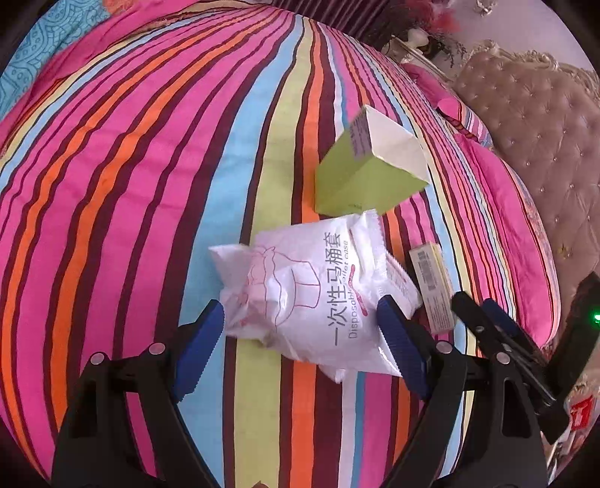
Which is the closer of the two, the spot at <193, 342> or the spot at <214, 403>?
It looks like the spot at <193, 342> is nearer.

In this picture, how far from the camera is the spot at <385, 157> in inches?
Roughly 5.1 inches.

Estimate the distance between the camera and the spot at <221, 261>. Answer in inches.
Its depth is about 4.9 inches.

How far is it from the spot at <221, 261> over to the spot at <141, 199> in inches?
That's roughly 3.3 inches.

Give me the range from the camera to the spot at <141, 199>. Answer in inches.
About 5.4 inches.

Now find how far the spot at <174, 241> is from the spot at <385, 157>. Answer in inches.
approx 5.7 inches

